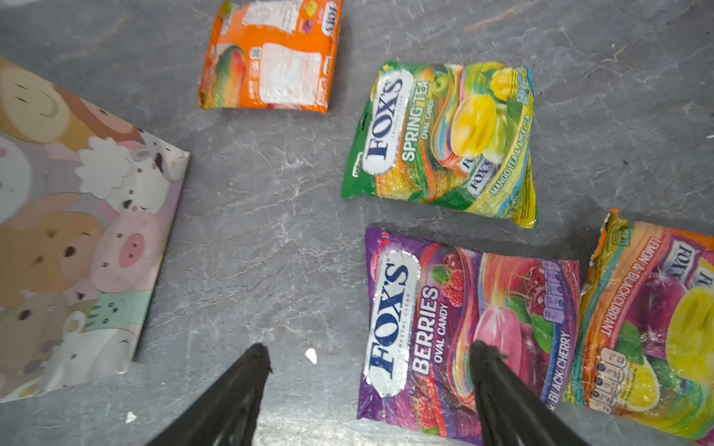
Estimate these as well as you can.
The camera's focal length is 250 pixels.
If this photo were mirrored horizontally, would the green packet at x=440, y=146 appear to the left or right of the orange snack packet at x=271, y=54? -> left
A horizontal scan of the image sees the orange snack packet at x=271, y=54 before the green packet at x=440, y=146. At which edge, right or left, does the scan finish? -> right
